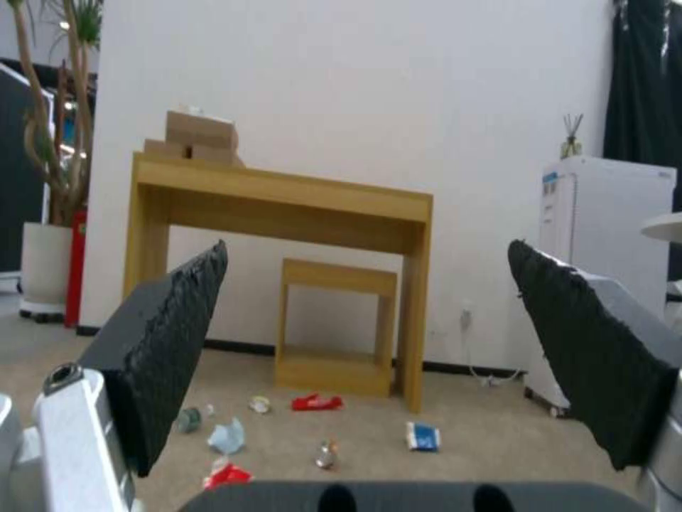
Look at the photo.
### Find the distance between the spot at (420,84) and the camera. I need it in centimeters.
224.1 centimeters

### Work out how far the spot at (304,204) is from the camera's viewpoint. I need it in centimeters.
157.3 centimeters

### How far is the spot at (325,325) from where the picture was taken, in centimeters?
218.7 centimeters

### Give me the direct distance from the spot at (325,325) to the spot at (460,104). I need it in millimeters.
1410 millimeters

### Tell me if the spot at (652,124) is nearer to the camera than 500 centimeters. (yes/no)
Yes

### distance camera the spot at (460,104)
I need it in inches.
89.4 inches

